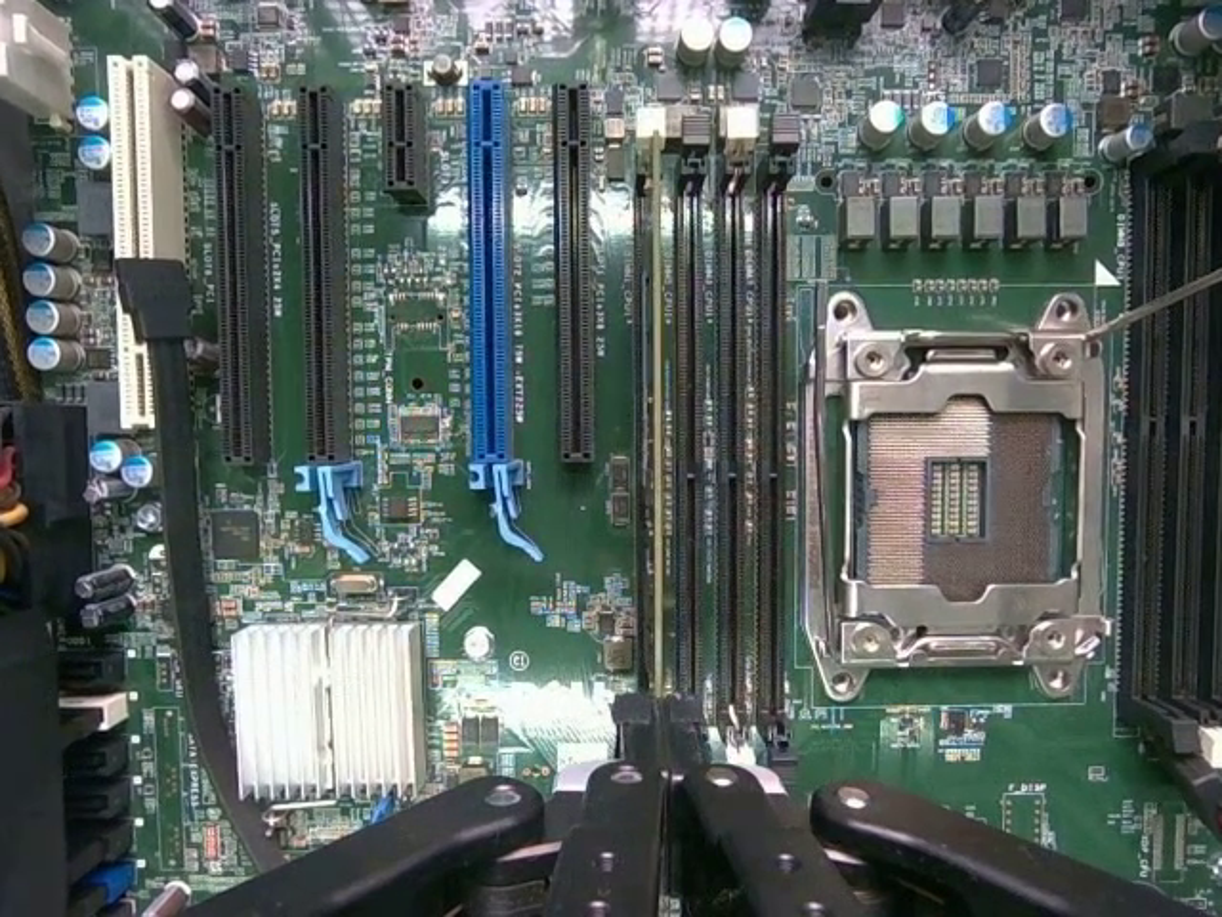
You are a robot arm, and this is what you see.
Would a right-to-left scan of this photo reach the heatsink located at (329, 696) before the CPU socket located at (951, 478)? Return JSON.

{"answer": "no"}

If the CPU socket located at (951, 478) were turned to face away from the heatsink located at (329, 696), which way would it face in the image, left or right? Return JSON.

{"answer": "right"}

